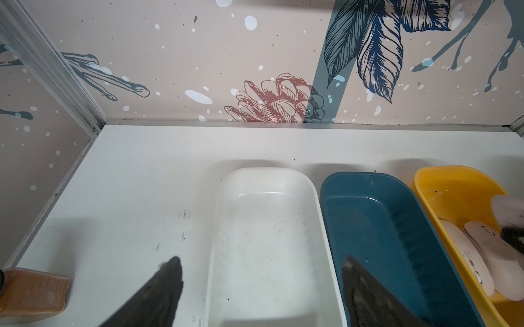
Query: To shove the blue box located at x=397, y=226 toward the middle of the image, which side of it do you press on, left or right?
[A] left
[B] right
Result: [B]
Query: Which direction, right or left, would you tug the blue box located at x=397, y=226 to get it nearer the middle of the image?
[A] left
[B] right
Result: [A]
